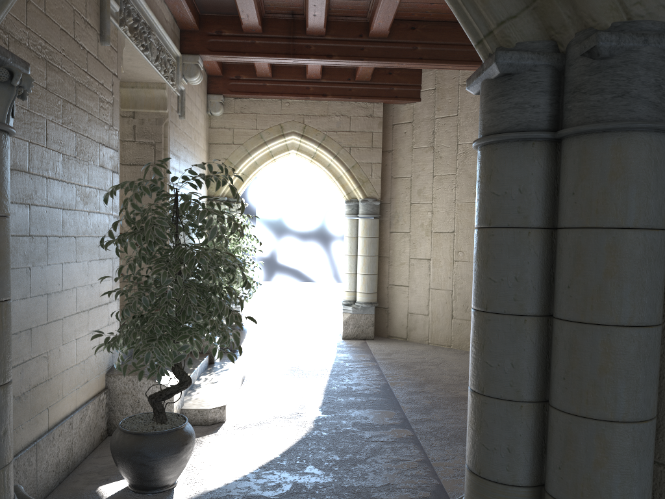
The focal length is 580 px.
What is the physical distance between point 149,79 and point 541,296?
4.21 meters

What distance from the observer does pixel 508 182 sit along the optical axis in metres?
1.52

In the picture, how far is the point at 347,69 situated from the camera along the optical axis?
689cm

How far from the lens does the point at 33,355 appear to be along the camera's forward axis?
2.59 m

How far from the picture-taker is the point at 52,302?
2.78 metres

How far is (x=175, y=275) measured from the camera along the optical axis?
2594mm

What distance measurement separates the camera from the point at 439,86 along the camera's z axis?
678 cm

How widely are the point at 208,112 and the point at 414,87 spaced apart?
2.49 m

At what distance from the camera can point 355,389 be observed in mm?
4810

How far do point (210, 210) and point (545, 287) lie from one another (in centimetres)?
191

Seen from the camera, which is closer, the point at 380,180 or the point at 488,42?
the point at 488,42

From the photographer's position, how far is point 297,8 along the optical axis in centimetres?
523

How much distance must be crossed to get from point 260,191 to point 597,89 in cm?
780

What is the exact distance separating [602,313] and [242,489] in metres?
2.07

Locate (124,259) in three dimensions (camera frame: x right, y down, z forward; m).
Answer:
(-1.82, -0.15, 5.04)

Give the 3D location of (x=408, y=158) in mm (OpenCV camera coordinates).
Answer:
(942, -1449, 7102)

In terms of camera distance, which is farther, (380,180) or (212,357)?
(380,180)

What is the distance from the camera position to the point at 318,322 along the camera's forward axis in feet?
28.3

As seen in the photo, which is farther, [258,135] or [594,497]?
[258,135]

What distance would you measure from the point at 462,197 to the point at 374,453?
3993 millimetres

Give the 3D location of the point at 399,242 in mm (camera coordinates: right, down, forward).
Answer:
(845, -431, 7235)

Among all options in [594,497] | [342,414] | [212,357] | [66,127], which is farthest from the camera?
[212,357]

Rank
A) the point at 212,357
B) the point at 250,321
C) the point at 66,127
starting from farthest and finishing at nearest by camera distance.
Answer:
1. the point at 250,321
2. the point at 212,357
3. the point at 66,127
